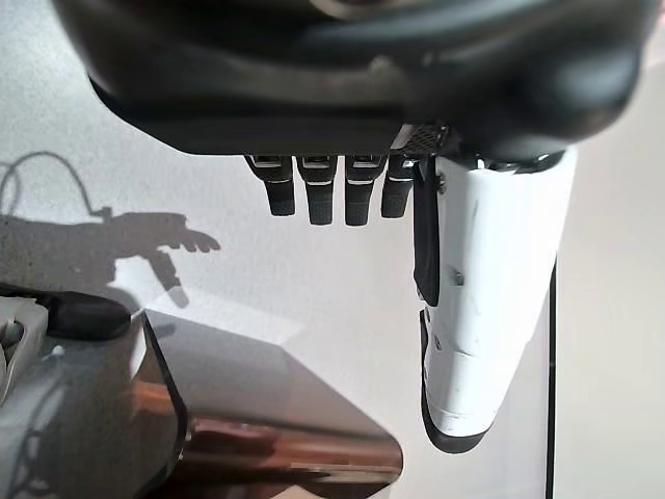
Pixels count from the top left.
Prompt: the depth at point (184, 460)? In cm, please. Digits only.
Response: 24

Prompt: the depth at point (296, 324)? In cm, please. Digits only.
Response: 73

Prompt: the depth at point (414, 345)? In cm, please. Digits only.
Response: 97

Prompt: the depth at point (587, 461)? In cm, please. Digits only.
Response: 132

